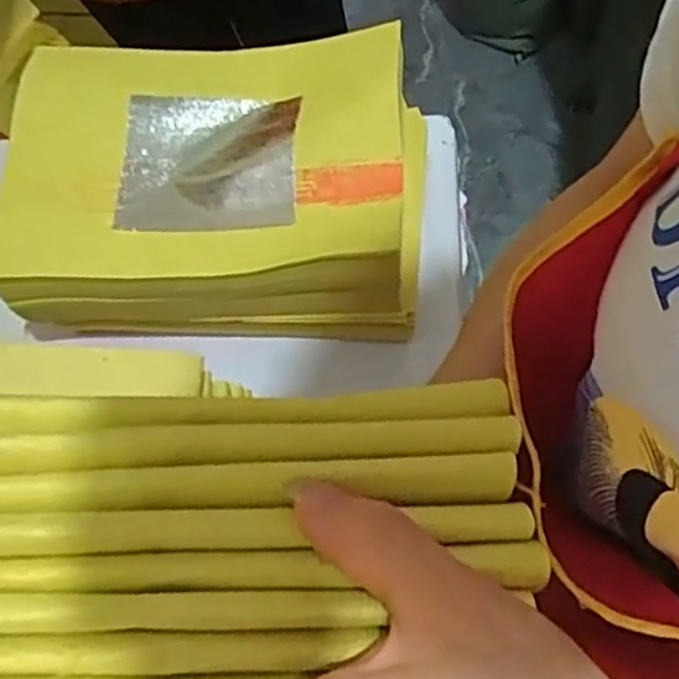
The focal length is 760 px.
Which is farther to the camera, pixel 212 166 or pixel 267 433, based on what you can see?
pixel 212 166

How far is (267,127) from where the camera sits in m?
0.453

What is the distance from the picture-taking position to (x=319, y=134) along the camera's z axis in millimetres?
481

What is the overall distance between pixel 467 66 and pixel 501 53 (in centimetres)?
9.1

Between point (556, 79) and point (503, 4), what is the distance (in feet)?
0.720

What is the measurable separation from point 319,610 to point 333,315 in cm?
27.5

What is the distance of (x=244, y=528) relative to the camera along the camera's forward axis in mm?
219

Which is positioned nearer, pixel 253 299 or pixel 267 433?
pixel 267 433

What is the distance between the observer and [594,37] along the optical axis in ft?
4.691

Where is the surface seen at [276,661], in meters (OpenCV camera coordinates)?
(-0.015, 0.082, 0.208)

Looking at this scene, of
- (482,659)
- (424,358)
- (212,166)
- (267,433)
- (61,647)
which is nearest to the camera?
(482,659)

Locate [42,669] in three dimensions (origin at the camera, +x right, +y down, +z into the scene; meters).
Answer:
(-0.071, 0.080, 0.204)

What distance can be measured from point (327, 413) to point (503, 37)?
1800mm

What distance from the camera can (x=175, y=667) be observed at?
207 millimetres

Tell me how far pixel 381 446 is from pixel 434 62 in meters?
1.767

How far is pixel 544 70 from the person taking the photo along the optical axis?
1.736 meters

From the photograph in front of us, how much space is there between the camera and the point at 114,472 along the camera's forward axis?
22.1 centimetres

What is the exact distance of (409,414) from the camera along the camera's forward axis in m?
0.239

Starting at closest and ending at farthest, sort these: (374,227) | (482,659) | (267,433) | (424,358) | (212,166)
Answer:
(482,659), (267,433), (374,227), (212,166), (424,358)

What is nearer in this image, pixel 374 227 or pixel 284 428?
pixel 284 428

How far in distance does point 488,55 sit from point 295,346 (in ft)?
5.065

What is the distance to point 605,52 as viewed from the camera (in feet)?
4.540

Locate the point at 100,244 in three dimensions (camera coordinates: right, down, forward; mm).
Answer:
(-131, -55, 437)
